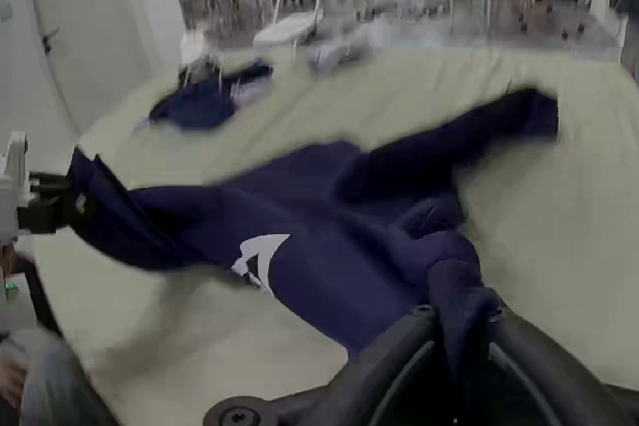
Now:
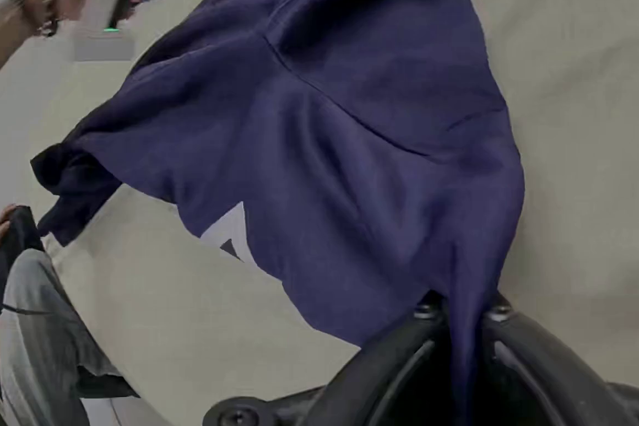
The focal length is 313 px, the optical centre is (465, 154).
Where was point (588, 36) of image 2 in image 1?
[543, 295]
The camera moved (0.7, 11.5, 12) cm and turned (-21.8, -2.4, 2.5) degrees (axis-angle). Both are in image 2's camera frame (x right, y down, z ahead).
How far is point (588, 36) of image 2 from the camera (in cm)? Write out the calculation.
Match in image 1: (543, 295)
Lens distortion: too large to triangulate
Depth: about 22.2 cm
